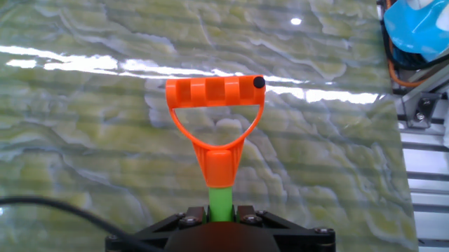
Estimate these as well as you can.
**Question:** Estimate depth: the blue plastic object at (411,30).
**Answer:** 48.2 centimetres

